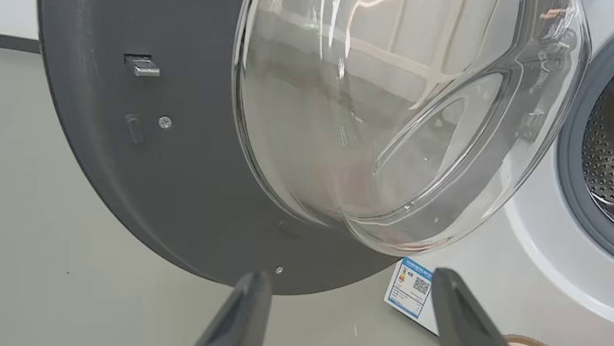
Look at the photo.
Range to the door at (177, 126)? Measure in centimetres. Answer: It's 25.6 cm away.
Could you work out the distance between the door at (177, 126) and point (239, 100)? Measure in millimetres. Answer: Best guess: 39 mm.
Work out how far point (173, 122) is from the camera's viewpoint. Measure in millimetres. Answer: Its depth is about 254 mm.
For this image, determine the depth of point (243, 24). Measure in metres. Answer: 0.247 m or so.
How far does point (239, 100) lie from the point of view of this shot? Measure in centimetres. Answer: I'd say 26.5 cm.
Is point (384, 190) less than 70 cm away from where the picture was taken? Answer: yes
